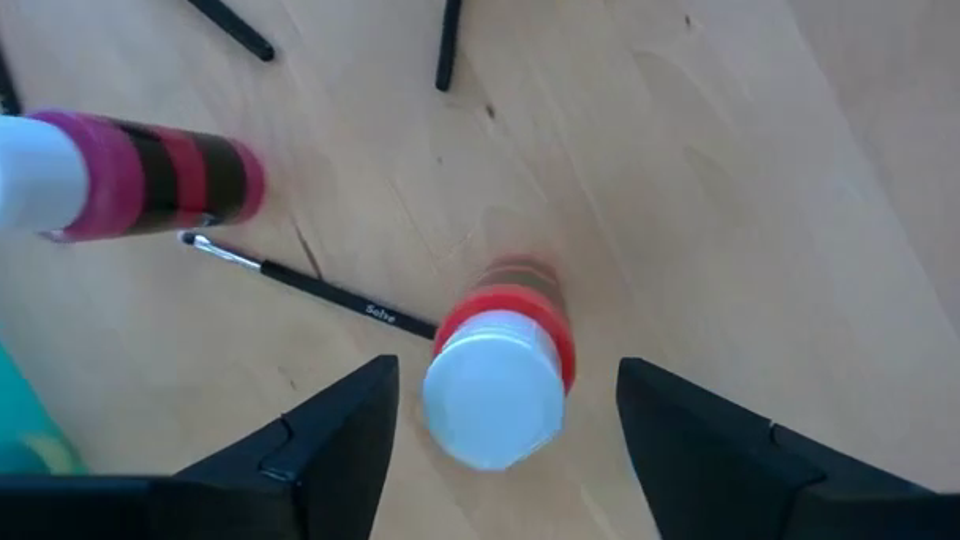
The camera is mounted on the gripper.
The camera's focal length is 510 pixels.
From fingertips to the white cap near (18, 168), what's the distance? Reply in plain English.
The distance separating the white cap near (18, 168) from the fingertips is 11.2 cm.
